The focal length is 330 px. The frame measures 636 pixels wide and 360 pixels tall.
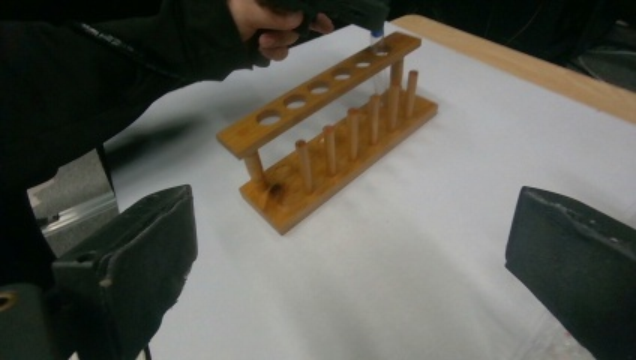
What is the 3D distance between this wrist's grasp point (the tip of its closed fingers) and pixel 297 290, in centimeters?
16.8

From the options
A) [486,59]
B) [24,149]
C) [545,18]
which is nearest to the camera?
[24,149]

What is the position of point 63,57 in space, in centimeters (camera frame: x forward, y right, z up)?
(28.9, -22.7, 10.9)

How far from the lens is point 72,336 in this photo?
0.187ft

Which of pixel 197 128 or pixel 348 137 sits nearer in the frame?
pixel 348 137

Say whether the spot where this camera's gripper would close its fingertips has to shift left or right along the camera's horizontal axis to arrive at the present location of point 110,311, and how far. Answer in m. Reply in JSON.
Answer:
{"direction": "left", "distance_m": 0.045}

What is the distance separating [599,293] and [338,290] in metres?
0.203

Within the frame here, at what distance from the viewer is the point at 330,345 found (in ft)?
0.743

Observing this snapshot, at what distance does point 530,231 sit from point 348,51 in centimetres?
50.1

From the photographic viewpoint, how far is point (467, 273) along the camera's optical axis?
25.2 cm

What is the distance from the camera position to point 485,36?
1.425 m

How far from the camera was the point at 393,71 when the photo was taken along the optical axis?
1.222 ft

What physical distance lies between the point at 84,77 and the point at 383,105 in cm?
30.8

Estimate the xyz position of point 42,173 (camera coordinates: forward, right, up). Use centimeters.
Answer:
(32.4, -27.5, 0.6)

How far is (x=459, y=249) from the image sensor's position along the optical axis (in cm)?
26.6

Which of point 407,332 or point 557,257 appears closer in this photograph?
point 557,257

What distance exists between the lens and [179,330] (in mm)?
245

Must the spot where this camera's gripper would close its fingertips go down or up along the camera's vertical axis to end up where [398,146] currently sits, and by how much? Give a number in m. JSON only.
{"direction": "up", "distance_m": 0.043}

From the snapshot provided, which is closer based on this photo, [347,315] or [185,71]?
[347,315]

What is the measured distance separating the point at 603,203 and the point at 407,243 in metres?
0.177

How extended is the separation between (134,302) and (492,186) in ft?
1.040

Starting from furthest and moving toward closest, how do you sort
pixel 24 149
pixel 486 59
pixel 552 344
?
pixel 486 59
pixel 24 149
pixel 552 344

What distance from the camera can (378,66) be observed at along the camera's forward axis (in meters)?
0.321

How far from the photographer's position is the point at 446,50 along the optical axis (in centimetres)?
49.6

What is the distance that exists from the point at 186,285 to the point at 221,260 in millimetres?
34

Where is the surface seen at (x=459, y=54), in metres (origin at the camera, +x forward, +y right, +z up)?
(0.482, 0.211, 0.186)

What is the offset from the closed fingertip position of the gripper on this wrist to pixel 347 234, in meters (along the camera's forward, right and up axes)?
(0.176, 0.017, -0.042)
